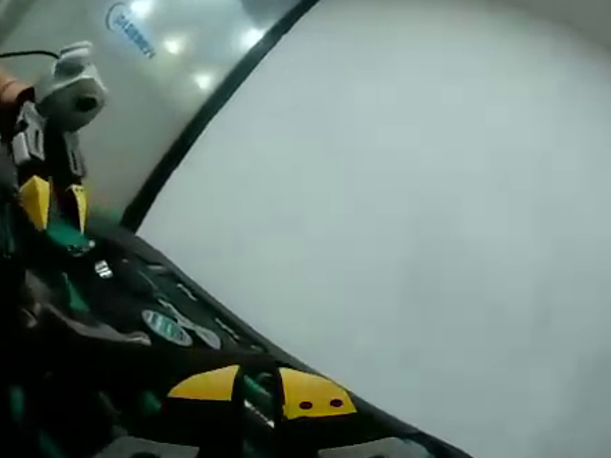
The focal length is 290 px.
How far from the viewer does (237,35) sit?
0.973 m

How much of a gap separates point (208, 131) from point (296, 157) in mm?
403

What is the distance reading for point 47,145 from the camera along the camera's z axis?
8.16 inches

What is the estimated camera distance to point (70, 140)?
23.2 centimetres

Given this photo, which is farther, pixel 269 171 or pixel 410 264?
pixel 269 171

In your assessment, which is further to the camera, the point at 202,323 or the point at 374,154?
the point at 374,154

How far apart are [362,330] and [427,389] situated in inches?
7.91

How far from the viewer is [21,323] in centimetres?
9.2

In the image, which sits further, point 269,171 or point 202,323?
point 269,171

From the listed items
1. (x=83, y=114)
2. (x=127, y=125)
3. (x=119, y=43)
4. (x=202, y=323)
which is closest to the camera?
(x=83, y=114)

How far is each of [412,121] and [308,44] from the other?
594 millimetres

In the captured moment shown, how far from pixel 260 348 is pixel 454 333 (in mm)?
414

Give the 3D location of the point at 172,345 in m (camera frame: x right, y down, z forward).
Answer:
(-0.107, 0.097, 0.207)

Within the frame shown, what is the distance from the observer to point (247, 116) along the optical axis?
95.4 cm

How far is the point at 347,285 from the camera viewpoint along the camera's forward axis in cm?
64.5

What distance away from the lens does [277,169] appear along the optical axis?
823 millimetres

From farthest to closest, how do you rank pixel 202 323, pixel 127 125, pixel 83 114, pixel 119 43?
pixel 127 125 → pixel 119 43 → pixel 202 323 → pixel 83 114

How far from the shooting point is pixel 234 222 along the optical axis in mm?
802

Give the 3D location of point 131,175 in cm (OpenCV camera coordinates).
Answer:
(-59.9, -19.3, 87.0)

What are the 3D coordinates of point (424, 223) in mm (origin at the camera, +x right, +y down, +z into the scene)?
(278, -14, 638)

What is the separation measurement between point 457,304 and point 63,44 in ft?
3.937

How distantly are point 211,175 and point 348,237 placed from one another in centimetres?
49.9

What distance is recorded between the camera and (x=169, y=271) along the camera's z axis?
0.488 metres
